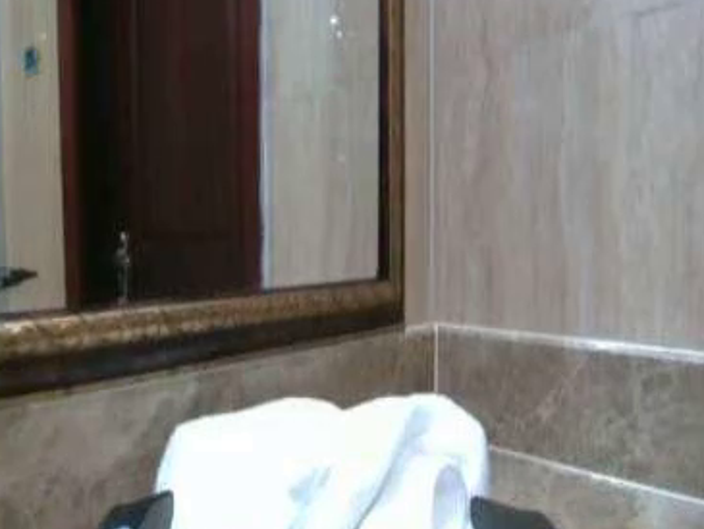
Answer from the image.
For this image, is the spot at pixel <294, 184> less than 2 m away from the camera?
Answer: Yes
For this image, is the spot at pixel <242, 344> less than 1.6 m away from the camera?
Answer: Yes
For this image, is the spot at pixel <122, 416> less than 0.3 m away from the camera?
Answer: No
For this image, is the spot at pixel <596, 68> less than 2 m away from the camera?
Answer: Yes
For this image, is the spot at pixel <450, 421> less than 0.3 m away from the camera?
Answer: No
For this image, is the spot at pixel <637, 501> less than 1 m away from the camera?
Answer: Yes
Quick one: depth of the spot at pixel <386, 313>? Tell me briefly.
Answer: 0.803 m or so.
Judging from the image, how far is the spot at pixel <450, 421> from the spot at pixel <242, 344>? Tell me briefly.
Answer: About 0.219 m, straight-line.
